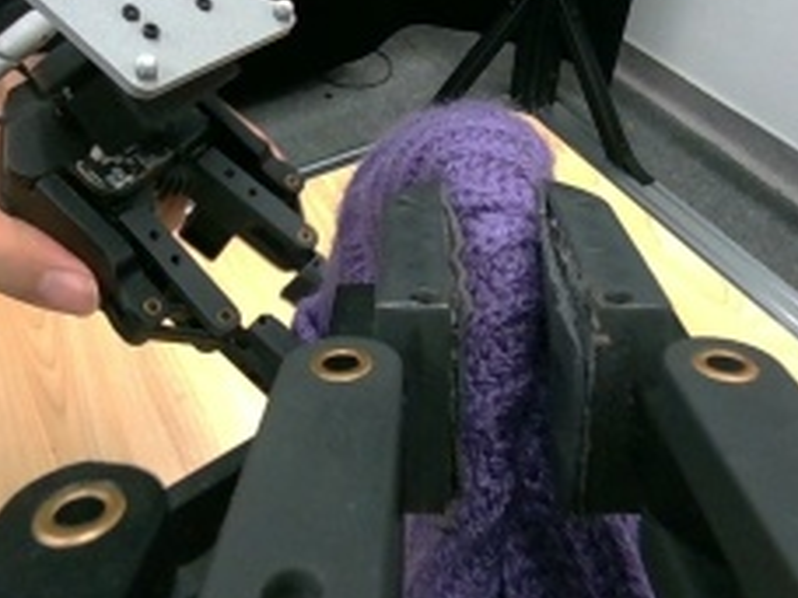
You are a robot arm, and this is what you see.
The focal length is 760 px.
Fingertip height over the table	0.348 meters
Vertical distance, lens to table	0.423 meters
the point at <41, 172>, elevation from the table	0.291 meters
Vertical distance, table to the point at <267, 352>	0.236 meters
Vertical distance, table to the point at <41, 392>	0.000 meters
